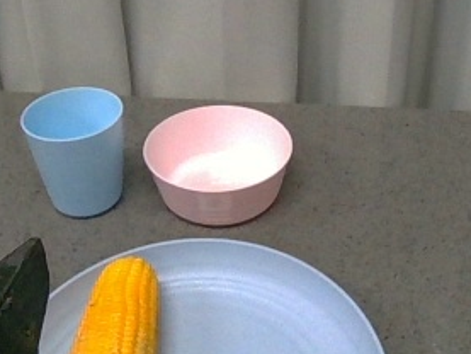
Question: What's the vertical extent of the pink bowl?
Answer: Approx. 4.5cm

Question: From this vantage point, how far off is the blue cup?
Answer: Approx. 55.2cm

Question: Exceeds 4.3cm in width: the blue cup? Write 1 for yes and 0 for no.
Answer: 1

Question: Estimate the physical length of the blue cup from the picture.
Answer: Approx. 10.1cm

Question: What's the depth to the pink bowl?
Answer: Approx. 58.5cm

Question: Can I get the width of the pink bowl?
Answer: Approx. 11.0cm

